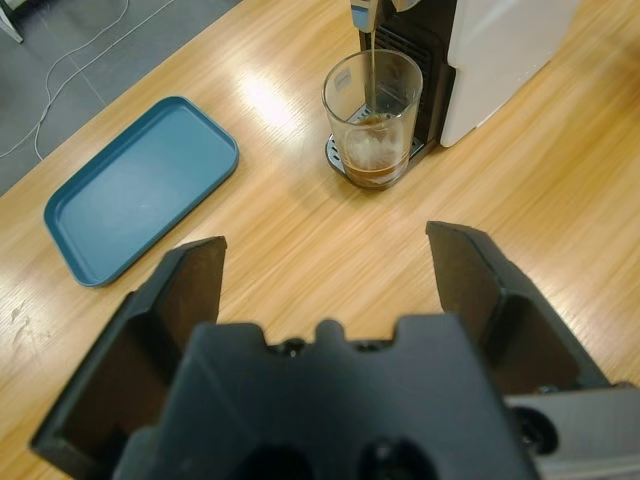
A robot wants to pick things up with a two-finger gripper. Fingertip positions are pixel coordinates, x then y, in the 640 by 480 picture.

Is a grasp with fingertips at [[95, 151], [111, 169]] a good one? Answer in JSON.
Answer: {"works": true}

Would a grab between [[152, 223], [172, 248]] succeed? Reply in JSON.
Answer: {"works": true}

